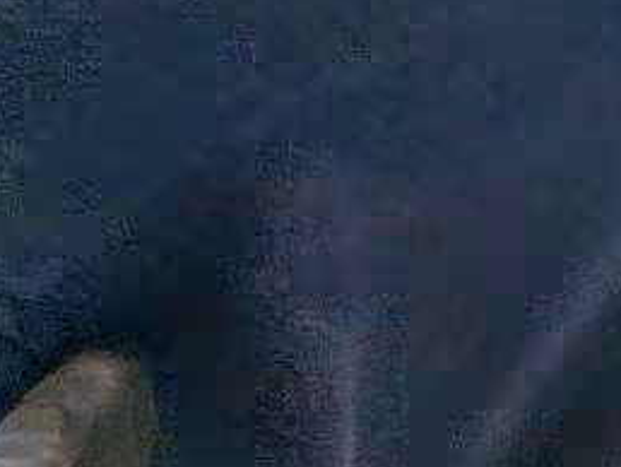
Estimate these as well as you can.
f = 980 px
Measured from the camera, the cloth at (381, 111) is 0.11m away.
The surface at (571, 244) is at a depth of 0.13m.
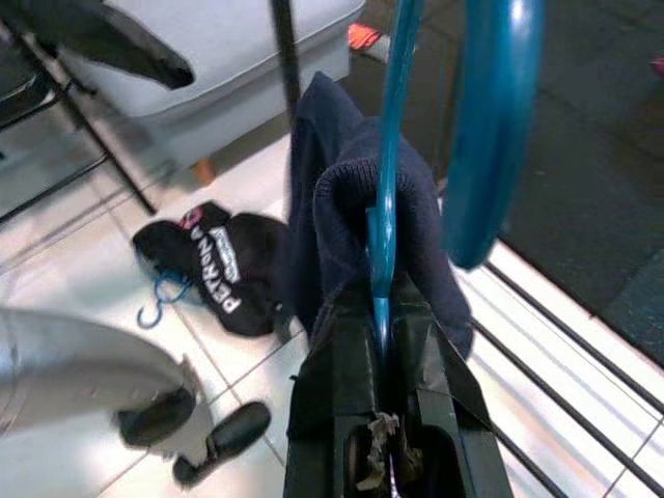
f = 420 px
Measured from the camera, the navy garment at (332, 197) is 0.11m away.
The surface at (633, 360) is at a depth of 0.72m.
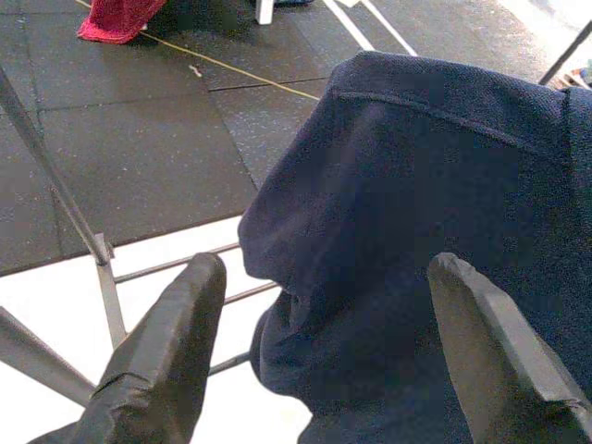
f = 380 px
Measured from the camera, the surface at (326, 17) is 1.40m away.
The surface at (6, 192) is at a depth of 0.78m.
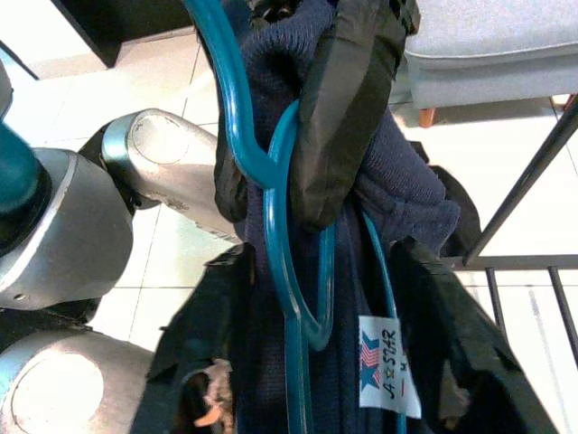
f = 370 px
Measured from the camera, the surface at (36, 190) is 0.22m away.
The dark navy knit garment at (397, 198) is at a depth of 0.15m.
